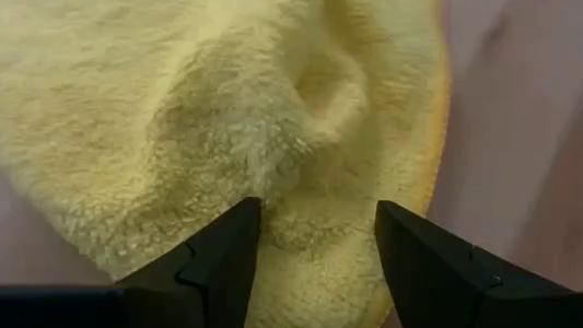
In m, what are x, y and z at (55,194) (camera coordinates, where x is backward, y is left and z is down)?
(-0.102, 0.069, 0.009)

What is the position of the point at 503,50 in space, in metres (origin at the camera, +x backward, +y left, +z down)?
(-0.141, -0.086, -0.046)

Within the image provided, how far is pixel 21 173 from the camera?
104 millimetres

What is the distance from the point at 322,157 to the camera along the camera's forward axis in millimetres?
108

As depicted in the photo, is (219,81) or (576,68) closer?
(219,81)

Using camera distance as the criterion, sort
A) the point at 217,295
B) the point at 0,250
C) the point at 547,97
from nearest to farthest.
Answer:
the point at 217,295
the point at 0,250
the point at 547,97

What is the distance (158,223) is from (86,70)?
0.188 feet

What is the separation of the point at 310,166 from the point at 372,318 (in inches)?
1.87

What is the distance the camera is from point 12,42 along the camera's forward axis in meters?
0.115

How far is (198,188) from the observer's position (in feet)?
0.348

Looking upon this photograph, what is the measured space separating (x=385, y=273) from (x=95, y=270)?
0.083 m

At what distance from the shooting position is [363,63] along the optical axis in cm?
12.4

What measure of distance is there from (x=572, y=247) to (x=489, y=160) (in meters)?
0.041

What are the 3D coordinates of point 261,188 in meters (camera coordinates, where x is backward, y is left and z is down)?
(-0.106, 0.009, 0.007)

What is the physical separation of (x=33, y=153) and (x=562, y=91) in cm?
19.1

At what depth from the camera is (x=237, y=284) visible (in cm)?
7.9

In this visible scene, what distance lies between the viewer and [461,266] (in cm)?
6.7

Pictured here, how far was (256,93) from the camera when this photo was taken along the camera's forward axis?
0.342ft

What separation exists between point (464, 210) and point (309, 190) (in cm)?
5.5

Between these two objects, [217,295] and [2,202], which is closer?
[217,295]

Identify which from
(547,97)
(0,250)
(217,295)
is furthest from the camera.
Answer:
(547,97)

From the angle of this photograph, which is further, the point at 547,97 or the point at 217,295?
the point at 547,97

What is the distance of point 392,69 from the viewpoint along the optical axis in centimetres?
12.5
